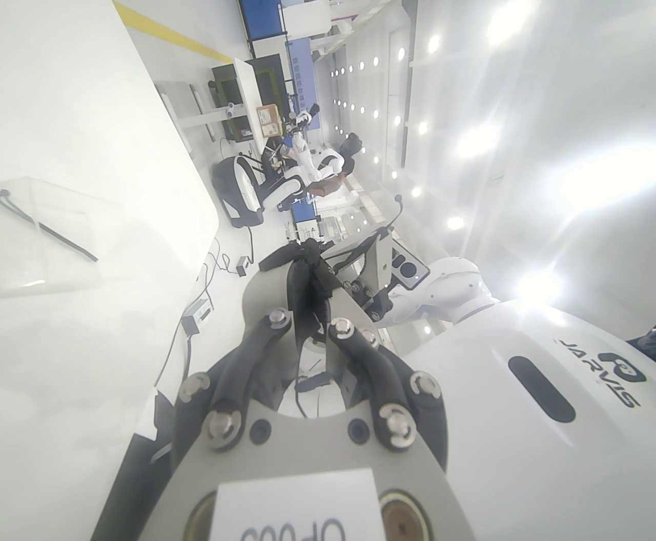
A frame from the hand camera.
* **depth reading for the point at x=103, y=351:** 26 cm
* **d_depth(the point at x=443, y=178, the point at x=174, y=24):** 264 cm
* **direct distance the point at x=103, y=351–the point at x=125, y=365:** 3 cm
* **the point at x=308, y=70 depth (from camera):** 537 cm
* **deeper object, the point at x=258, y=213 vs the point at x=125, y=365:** the point at x=258, y=213
